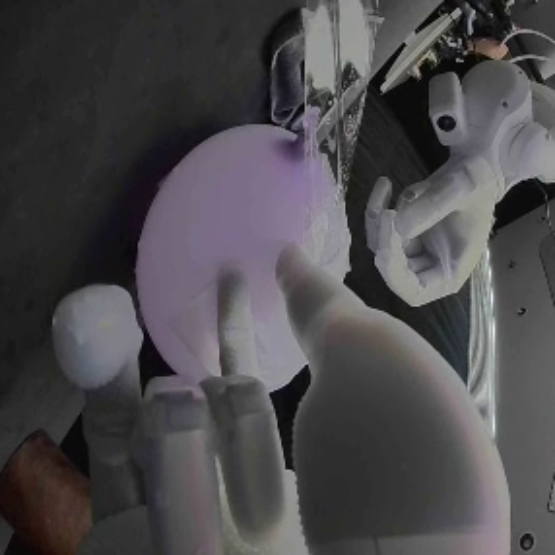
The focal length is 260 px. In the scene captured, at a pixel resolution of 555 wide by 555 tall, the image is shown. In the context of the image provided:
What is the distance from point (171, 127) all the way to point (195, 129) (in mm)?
25

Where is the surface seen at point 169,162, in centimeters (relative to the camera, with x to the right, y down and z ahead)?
(-7.1, -6.4, 16.6)

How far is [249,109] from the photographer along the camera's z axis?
0.691 ft

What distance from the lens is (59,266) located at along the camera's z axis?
11.9 centimetres

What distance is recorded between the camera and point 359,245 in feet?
4.074

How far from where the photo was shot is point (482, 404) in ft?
4.370

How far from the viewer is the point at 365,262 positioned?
4.051 feet

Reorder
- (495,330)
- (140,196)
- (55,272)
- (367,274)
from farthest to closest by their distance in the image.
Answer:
(495,330), (367,274), (140,196), (55,272)

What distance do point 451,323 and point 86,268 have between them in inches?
79.07

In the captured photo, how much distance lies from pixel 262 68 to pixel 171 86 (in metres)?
0.084

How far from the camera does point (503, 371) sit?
1339 mm

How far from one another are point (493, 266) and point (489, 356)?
0.909 metres

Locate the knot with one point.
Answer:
(293, 144)

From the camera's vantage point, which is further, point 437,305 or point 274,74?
point 437,305

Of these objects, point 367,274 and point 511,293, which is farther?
point 511,293

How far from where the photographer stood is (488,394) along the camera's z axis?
134.1cm

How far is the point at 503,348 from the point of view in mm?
1451

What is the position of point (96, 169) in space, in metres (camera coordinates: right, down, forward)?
(-0.087, -0.046, 0.110)
